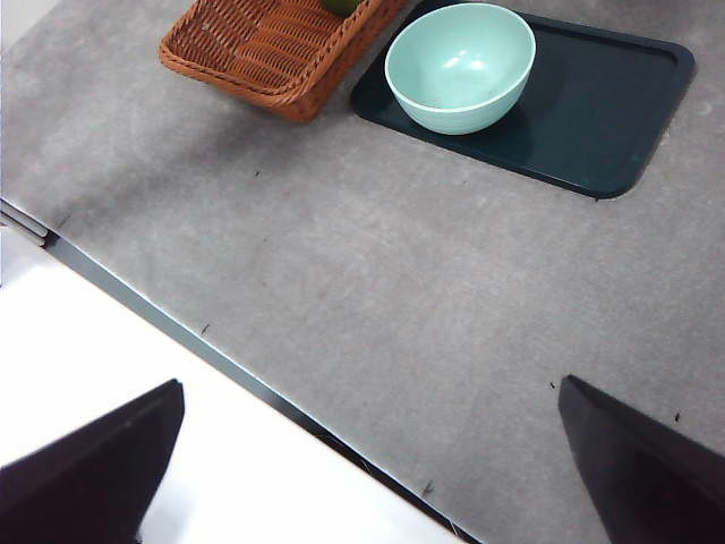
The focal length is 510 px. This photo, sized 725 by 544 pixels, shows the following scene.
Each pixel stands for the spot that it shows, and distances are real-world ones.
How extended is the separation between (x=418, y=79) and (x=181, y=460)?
1.207ft

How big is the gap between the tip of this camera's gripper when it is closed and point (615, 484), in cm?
5.3

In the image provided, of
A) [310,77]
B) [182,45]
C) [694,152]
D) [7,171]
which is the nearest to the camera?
[694,152]

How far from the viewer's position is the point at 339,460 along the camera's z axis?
1.158ft

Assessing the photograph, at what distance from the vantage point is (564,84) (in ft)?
1.46

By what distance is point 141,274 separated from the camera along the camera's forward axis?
46.5 centimetres

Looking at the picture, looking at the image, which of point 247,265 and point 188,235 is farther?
point 188,235

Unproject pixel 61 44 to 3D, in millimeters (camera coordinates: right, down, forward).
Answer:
(-405, -295, 668)

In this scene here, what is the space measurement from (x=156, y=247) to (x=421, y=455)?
0.30 metres

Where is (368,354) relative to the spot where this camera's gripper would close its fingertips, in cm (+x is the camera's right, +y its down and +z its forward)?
(-0.3, 3.3, 25.7)

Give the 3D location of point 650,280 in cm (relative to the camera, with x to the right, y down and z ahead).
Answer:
(19.3, 0.7, 35.5)

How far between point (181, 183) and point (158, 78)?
0.17 metres

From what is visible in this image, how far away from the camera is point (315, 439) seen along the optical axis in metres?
0.36

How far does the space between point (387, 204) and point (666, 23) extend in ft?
0.97

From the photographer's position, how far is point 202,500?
36.2cm

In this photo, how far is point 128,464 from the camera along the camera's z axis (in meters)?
0.10

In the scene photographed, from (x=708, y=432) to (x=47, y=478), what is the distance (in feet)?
1.14

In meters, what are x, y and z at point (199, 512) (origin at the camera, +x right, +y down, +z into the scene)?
(-0.120, 0.169, 0.358)

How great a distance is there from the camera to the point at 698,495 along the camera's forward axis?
3.03 inches

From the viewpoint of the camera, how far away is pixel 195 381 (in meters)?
0.41

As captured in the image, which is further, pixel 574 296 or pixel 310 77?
pixel 310 77

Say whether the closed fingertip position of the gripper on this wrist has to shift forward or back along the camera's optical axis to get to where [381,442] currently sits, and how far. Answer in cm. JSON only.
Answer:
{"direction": "forward", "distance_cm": 22.7}

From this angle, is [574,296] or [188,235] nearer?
[574,296]

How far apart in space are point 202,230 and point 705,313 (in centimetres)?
40.4

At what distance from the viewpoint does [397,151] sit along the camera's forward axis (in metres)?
0.46

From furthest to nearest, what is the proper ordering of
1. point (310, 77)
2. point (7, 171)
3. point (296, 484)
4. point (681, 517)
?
point (7, 171) > point (310, 77) > point (296, 484) > point (681, 517)

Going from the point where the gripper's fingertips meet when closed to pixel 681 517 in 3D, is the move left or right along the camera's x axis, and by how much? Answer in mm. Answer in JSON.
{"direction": "right", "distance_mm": 48}
